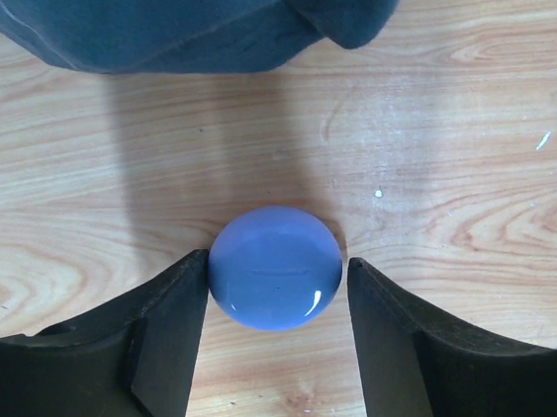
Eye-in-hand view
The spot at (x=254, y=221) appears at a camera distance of 13.0 cm.
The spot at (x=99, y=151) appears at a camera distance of 13.0 cm.
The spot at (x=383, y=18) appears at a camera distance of 7.7 cm.
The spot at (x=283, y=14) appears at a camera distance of 8.6 cm.
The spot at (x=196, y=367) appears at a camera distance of 17.4 cm.
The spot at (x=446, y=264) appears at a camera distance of 16.3 cm.
